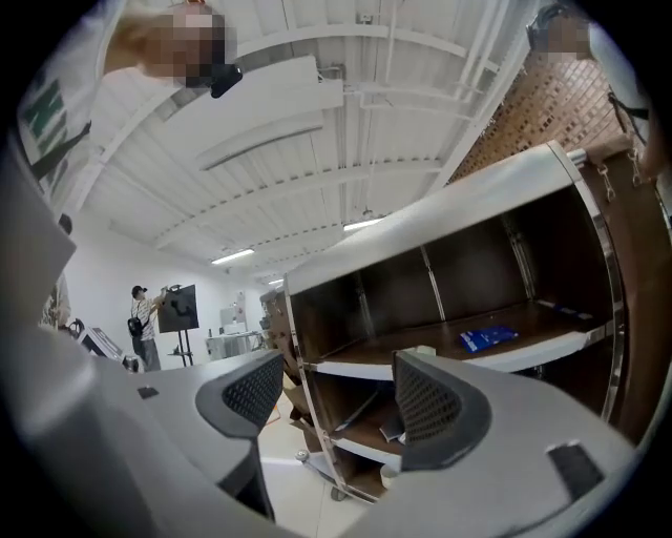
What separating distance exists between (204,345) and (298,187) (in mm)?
4142

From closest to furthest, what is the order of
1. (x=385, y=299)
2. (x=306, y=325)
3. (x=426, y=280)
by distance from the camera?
1. (x=306, y=325)
2. (x=426, y=280)
3. (x=385, y=299)

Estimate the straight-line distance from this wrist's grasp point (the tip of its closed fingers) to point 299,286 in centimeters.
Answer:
37.5

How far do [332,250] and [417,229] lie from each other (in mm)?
199

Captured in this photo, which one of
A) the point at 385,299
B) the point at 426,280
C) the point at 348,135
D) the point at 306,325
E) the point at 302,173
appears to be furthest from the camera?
the point at 302,173

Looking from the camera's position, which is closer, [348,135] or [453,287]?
[453,287]

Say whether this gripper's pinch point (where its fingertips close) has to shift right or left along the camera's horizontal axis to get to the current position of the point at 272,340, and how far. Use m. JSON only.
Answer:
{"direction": "left", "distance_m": 0.259}

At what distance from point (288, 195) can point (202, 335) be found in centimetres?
382.7

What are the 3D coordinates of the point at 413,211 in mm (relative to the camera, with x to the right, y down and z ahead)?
(133, -104, 256)

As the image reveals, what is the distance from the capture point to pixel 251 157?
1.629m

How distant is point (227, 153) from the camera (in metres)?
1.232

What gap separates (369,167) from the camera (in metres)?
2.227

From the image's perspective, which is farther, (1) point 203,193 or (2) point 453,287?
(1) point 203,193

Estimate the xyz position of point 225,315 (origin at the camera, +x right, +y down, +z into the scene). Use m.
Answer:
(-3.124, 1.264, 3.778)

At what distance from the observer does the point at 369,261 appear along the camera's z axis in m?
0.317

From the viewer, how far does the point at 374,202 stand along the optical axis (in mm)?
3293

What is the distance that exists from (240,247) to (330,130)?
11.523 feet

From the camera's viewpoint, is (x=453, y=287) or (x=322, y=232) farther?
(x=322, y=232)

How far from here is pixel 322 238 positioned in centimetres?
406.6

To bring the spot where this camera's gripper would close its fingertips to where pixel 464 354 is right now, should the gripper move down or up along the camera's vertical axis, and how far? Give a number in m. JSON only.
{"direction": "down", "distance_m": 0.118}

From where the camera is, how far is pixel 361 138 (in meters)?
1.739

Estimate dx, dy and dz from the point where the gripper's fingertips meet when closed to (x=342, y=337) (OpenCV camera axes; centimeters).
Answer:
(2.8, 23.4, 53.5)

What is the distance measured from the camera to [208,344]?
3.060m

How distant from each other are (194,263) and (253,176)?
3.183 meters

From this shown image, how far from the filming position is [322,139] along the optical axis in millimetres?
1663

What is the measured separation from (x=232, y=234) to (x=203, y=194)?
1.345 meters

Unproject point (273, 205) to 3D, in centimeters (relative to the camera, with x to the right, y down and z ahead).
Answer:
(-117.7, -118.8, 267.0)
